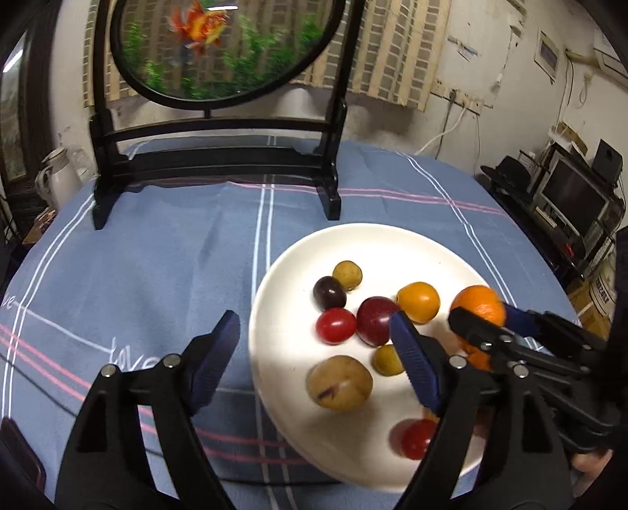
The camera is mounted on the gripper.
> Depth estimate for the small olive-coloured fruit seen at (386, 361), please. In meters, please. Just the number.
0.156
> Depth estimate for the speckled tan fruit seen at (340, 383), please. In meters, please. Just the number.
0.129
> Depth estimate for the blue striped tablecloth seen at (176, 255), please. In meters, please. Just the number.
0.218
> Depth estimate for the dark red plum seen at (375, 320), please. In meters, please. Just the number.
0.166
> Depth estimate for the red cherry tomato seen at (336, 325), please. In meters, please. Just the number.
0.167
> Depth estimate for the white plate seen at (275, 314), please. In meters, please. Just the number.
0.175
